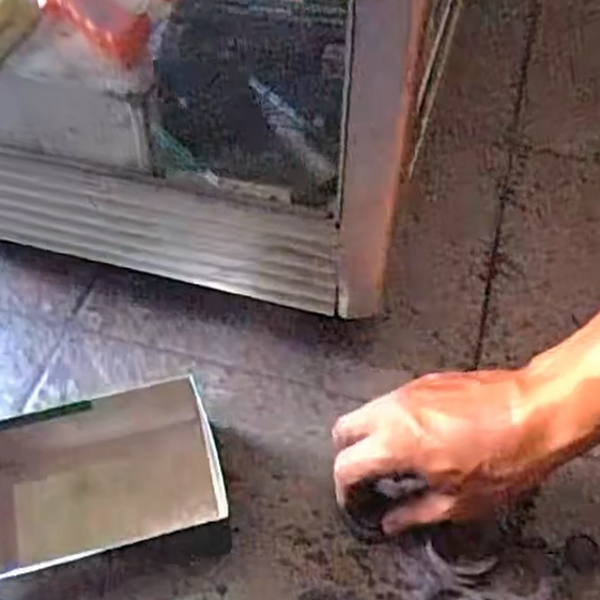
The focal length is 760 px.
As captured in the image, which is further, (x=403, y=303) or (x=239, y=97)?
(x=403, y=303)

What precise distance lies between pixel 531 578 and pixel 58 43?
1.376 feet

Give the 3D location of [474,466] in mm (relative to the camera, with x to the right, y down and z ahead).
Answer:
(90, 87, 394)

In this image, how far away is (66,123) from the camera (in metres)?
0.434

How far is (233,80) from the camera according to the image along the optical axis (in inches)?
16.06

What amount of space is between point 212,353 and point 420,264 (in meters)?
0.180

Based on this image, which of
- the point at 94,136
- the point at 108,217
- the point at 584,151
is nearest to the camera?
the point at 94,136

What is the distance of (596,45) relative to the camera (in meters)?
0.694

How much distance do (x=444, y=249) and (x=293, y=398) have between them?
7.10 inches

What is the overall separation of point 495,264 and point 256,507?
10.77 inches

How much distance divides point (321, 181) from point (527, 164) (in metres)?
0.289

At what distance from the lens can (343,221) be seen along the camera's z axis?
1.405 ft

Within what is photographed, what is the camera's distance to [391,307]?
0.577 meters

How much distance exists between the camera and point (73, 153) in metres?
0.447

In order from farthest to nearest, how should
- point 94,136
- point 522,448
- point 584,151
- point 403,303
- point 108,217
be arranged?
point 584,151 → point 403,303 → point 108,217 → point 94,136 → point 522,448

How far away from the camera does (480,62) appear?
68.4cm

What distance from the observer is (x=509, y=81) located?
0.711 metres

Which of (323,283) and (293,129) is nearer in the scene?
(293,129)

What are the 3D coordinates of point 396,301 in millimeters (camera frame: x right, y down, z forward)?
(73, 1, 581)

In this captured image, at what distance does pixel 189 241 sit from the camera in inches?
18.96

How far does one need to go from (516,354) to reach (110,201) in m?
0.306

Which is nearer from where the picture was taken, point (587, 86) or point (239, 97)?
point (239, 97)

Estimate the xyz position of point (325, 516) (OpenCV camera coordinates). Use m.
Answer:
(0.016, 0.137, 0.475)
